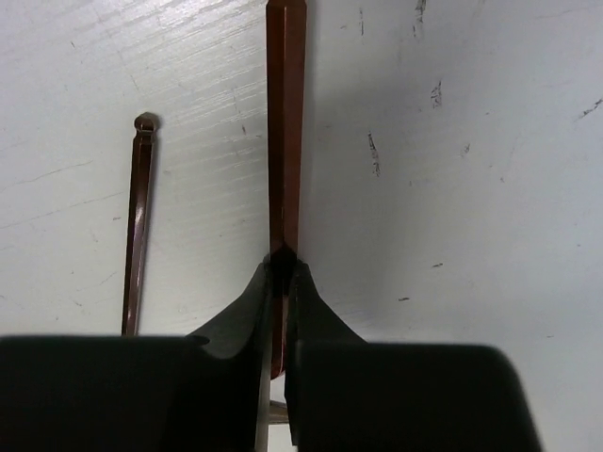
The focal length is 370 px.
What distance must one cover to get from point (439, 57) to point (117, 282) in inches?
5.82

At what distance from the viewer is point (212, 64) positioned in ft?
0.340

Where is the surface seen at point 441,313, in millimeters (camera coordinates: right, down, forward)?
(61, 36, 161)

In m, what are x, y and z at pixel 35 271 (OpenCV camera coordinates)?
(-0.114, 0.017, 0.156)

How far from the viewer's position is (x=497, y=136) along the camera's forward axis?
0.113 m

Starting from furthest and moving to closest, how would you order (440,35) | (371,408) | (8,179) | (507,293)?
(507,293) → (8,179) → (440,35) → (371,408)

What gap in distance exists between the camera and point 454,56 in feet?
0.328

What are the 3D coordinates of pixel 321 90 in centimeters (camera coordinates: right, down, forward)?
(0.6, -4.1, 10.7)

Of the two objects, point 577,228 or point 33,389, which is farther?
point 577,228

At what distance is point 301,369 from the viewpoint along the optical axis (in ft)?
0.118

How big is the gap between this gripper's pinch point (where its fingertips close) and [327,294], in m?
0.021

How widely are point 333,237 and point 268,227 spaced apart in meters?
0.024

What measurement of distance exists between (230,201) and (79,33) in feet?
0.211

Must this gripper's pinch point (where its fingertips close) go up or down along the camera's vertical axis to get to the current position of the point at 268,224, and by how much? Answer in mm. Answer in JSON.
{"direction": "up", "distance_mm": 19}

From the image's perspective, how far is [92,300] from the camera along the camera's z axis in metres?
0.165

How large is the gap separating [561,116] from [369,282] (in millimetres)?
86

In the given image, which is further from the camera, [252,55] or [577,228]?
[577,228]

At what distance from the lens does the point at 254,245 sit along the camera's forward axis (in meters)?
0.142

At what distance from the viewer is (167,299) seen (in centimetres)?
16.3

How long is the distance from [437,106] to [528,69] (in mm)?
25

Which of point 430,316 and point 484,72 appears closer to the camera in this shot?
point 484,72

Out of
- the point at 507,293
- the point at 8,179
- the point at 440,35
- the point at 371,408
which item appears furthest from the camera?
the point at 507,293

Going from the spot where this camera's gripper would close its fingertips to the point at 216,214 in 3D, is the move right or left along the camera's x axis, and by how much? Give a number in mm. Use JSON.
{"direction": "left", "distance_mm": 25}

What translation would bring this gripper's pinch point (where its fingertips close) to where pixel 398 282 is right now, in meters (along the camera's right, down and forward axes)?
(0.046, 0.005, 0.002)

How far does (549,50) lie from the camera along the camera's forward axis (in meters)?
0.098

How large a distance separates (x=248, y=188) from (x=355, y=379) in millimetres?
102

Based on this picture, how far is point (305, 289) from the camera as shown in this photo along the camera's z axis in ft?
0.373
